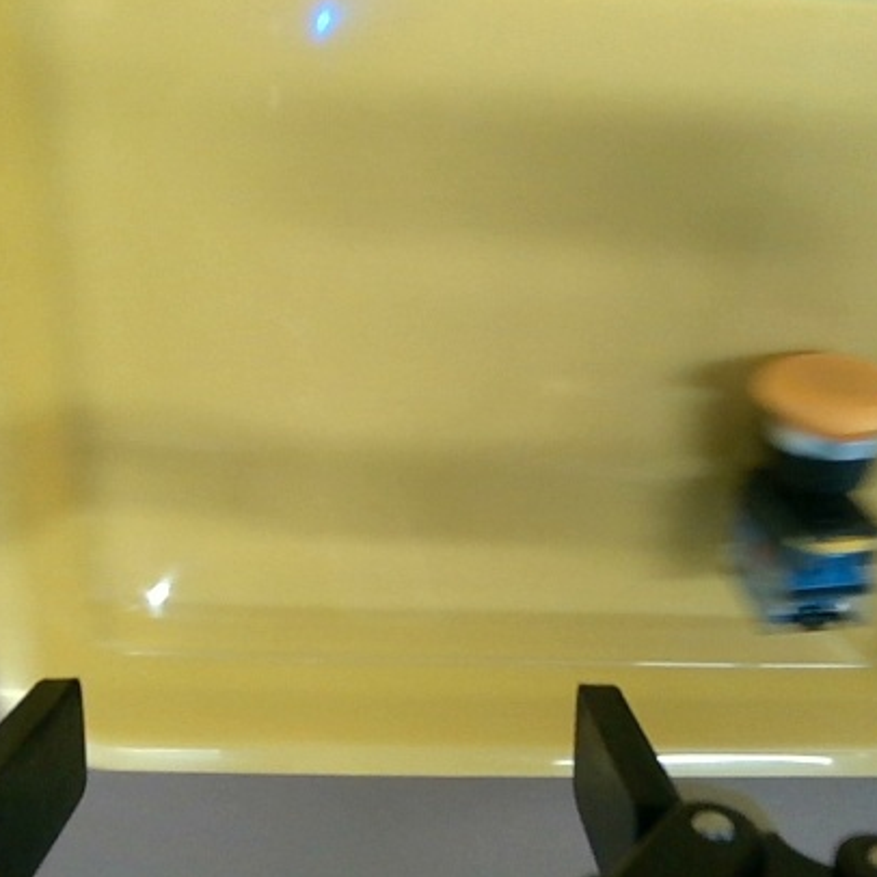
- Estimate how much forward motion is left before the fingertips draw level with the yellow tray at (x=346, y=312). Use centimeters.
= 8
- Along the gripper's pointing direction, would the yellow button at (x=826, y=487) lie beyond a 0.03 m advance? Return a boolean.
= true
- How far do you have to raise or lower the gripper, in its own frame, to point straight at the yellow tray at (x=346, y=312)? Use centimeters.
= up by 8
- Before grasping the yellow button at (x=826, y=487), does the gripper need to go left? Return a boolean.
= false
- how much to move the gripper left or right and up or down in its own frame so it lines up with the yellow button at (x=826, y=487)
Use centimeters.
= right by 13; up by 3
